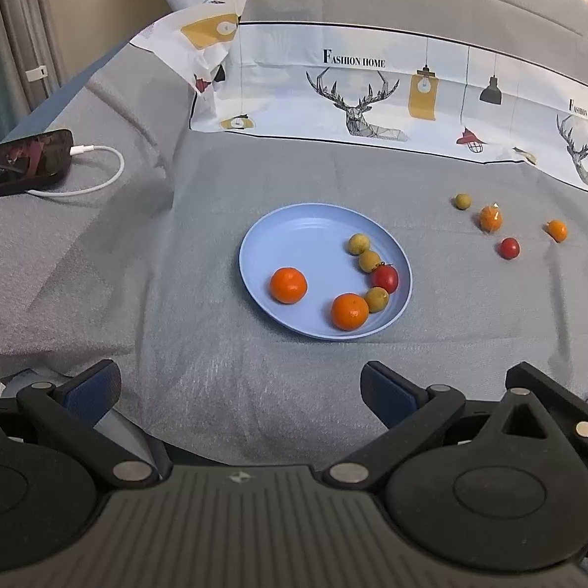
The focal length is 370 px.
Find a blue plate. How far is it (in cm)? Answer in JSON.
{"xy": [307, 237], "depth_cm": 44.5}
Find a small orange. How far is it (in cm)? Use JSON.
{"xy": [288, 284], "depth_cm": 37.4}
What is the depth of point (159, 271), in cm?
42.2
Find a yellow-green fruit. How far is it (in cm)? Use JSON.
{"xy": [359, 241], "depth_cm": 42.4}
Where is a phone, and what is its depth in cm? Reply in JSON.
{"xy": [36, 161], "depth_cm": 27.9}
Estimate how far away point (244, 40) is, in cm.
61.3
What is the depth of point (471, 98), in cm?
61.1
